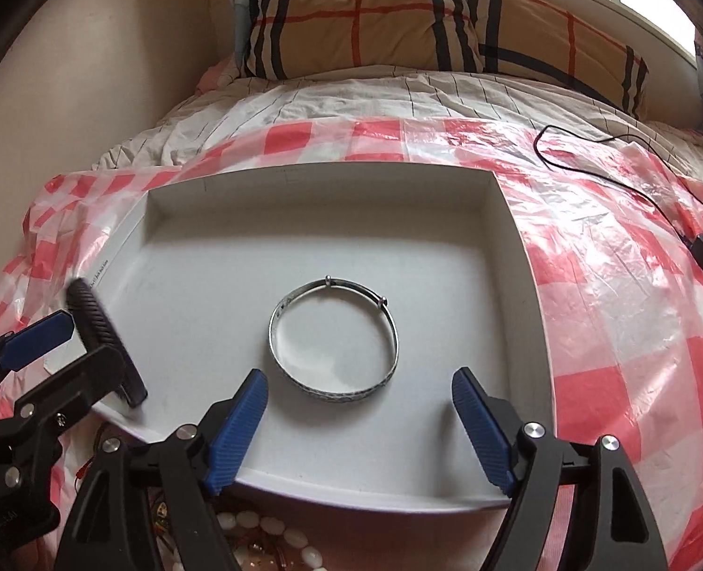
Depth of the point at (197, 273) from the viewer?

18.0 cm

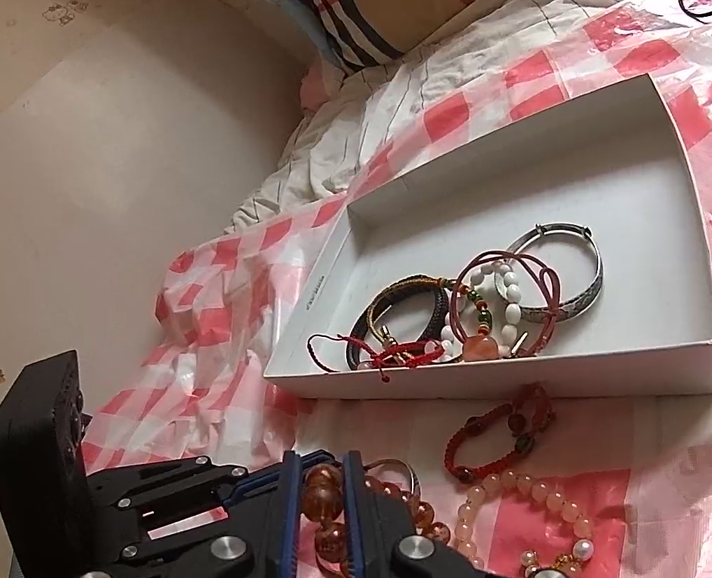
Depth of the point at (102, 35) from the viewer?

84.4 cm

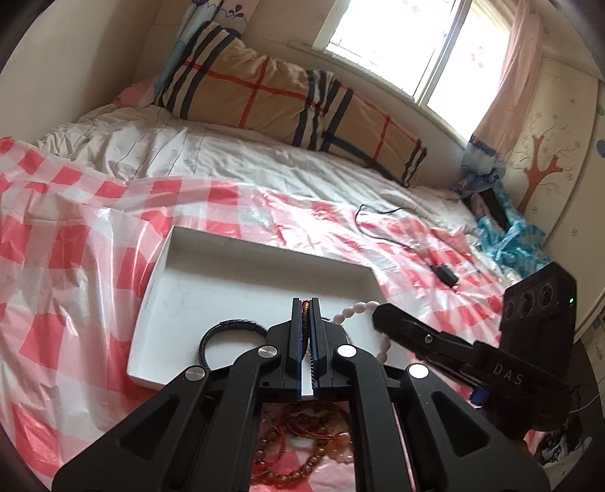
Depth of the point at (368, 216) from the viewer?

59.0 cm

